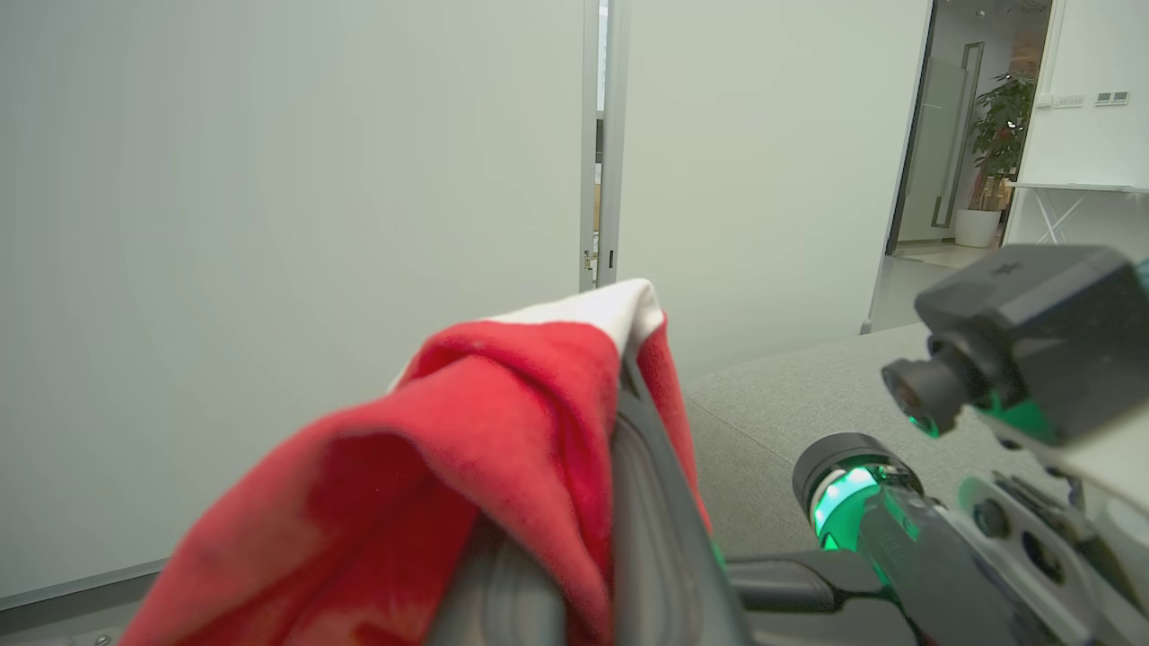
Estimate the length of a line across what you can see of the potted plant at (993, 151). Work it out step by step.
True size ≈ 155.1 cm
Endpoints: (971, 246), (1012, 72)
Size in the image = √((1012 - 971)² + (246 - 72)²) = 179 px
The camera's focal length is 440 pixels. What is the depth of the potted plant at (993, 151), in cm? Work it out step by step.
Distance from the camera = focal length × true size / size in the image = 440 × 155.1 / 179 = 381.3 cm
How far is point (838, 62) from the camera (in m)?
0.996
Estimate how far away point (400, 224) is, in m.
0.672
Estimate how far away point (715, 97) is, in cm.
87.2
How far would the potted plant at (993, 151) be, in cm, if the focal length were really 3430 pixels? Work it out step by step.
Distance from the camera = focal length × true size / size in the image = 3430 × 155.1 / 179 = 2972.0 cm
